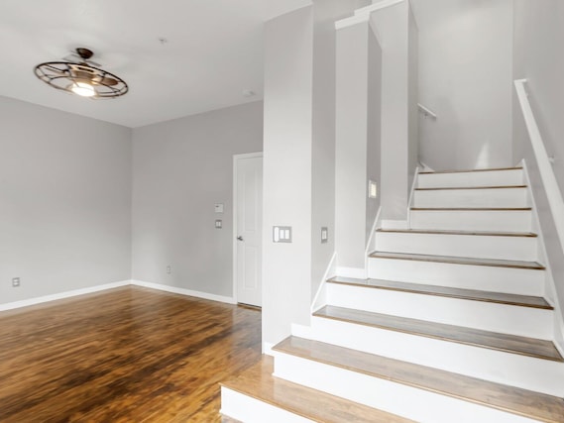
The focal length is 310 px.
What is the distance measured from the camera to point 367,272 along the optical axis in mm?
2525

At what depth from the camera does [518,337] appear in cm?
175

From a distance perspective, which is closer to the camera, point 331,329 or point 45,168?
point 331,329

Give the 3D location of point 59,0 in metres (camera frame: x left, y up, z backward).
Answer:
(1.65, 1.57, -2.29)

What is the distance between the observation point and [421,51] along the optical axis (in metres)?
4.50

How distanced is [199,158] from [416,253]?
3.70 meters

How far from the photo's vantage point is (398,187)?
315 cm

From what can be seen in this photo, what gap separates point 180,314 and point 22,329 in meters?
1.74

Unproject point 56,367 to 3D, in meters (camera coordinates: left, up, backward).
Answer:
(1.97, -1.37, -2.71)

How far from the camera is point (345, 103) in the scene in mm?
2679

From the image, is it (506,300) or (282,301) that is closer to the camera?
(506,300)

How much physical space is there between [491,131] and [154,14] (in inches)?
164

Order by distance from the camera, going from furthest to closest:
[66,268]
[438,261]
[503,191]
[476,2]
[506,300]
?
[66,268], [476,2], [503,191], [438,261], [506,300]

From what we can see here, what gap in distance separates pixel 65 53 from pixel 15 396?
3.08 meters

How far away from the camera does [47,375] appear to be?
2.56 meters

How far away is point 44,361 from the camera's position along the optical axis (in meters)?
2.82

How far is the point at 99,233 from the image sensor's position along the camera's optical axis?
5315 mm

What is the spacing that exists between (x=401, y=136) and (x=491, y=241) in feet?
4.46

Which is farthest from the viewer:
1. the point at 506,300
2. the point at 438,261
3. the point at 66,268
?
the point at 66,268

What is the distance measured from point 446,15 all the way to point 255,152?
11.0ft

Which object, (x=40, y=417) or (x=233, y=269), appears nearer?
(x=40, y=417)

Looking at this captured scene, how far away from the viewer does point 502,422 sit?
137cm

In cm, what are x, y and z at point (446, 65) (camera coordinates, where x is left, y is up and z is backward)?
(-236, 209, -435)
